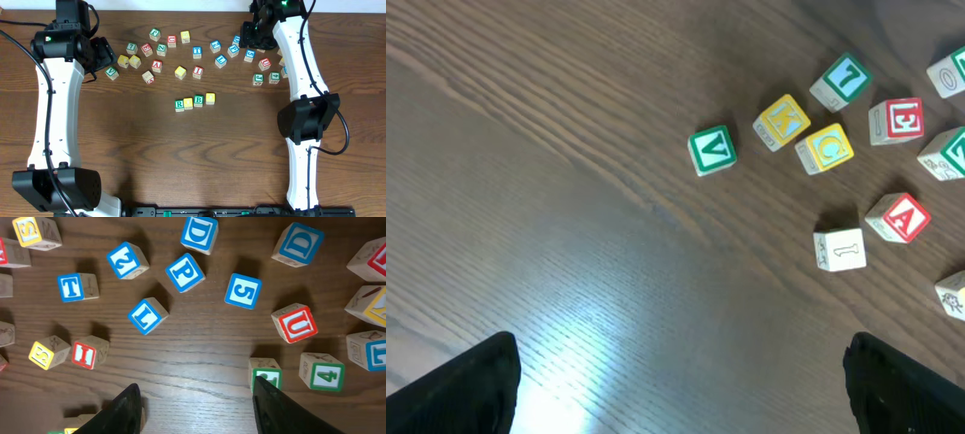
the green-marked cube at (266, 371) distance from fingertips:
138 mm.
